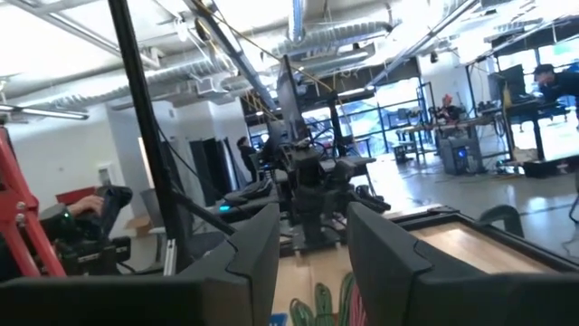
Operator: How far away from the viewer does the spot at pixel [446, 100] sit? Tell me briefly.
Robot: Looks like 16.7 ft.
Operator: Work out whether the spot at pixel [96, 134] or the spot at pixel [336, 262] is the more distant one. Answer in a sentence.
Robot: The farther one is the spot at pixel [96, 134].
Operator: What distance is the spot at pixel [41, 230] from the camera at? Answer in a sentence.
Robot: I'd say 1.1 ft.
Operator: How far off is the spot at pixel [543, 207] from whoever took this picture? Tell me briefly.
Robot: 9.1 ft or so.
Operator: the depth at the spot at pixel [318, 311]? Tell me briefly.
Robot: Depth: 1.3 ft.
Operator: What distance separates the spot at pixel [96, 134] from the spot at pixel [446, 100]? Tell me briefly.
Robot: Around 19.5 ft, point to point.
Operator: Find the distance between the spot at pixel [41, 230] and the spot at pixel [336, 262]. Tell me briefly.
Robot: About 1.8 ft, straight-line.
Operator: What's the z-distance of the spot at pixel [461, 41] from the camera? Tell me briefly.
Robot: Maybe 16.6 ft.
